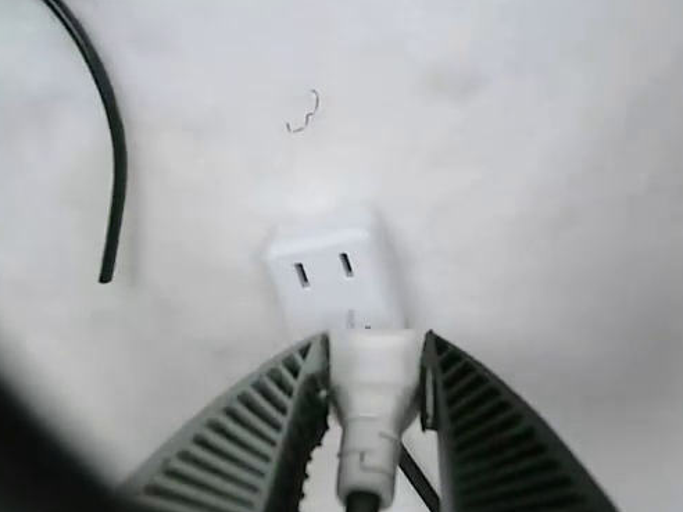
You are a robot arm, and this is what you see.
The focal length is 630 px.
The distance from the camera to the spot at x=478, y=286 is 18.1 centimeters.
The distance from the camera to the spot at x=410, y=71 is 15.4 centimeters.
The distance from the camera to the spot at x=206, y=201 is 17.2 centimeters.
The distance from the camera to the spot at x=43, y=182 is 17.1 centimeters.
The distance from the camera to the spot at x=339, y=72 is 15.5 centimeters.
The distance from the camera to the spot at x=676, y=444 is 20.5 centimeters.
